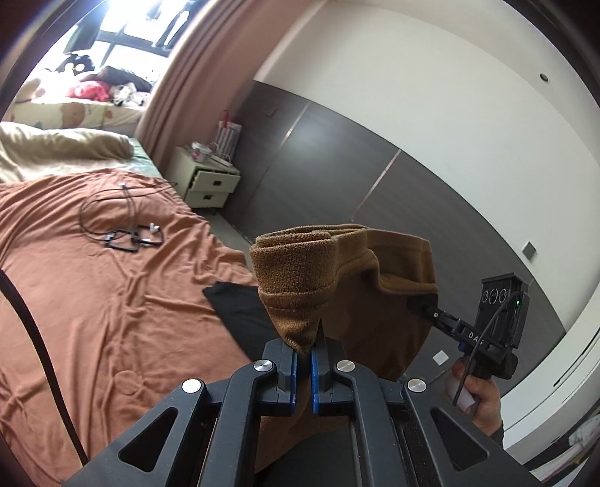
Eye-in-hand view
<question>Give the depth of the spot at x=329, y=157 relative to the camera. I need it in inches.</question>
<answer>About 52.2 inches from the camera.</answer>
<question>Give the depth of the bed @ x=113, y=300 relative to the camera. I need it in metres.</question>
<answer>I'd say 0.374 metres.</answer>
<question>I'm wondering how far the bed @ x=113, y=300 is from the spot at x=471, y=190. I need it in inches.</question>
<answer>Somewhere around 61.5 inches.</answer>
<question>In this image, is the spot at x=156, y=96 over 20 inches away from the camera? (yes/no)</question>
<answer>Yes</answer>
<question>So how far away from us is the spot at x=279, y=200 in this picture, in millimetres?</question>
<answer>Maybe 1535 millimetres.</answer>
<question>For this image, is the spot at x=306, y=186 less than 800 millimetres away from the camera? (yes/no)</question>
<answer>No</answer>
